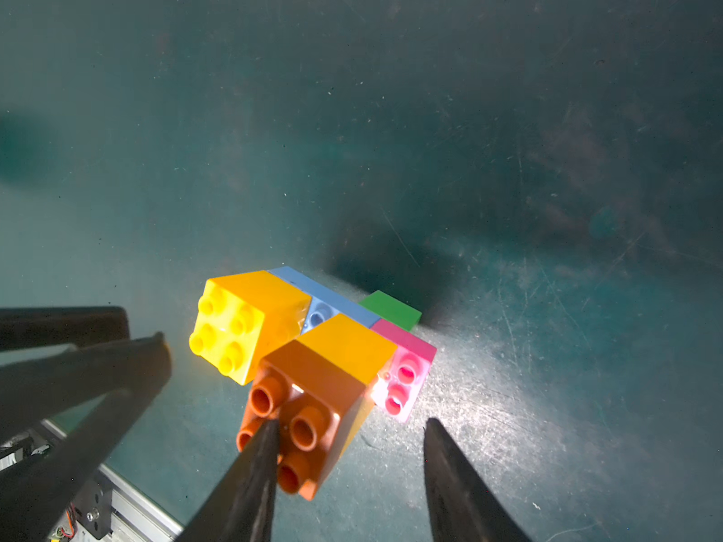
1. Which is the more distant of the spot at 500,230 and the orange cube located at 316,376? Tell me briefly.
Farther: the spot at 500,230
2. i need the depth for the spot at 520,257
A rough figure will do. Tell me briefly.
It's roughly 0.16 metres from the lens.
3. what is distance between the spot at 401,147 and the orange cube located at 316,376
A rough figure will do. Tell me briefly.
roughly 0.13 metres
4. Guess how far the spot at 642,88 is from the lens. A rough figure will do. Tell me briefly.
Its depth is about 0.14 metres.
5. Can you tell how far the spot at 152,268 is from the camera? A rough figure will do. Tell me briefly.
The depth is 0.26 metres.
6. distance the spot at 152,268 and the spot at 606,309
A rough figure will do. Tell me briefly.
I get 0.32 metres.
